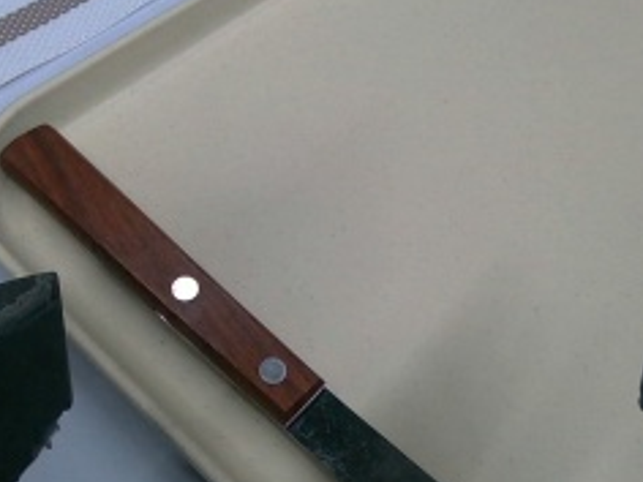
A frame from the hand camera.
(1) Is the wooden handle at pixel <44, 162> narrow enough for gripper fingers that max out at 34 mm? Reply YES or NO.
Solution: YES.
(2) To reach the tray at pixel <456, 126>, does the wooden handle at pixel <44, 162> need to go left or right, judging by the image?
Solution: Right.
